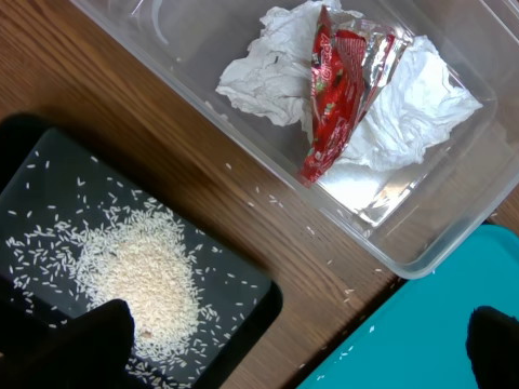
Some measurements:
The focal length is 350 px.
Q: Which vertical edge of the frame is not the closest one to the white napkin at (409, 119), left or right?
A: Left
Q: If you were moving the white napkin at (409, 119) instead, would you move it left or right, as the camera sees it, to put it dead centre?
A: Left
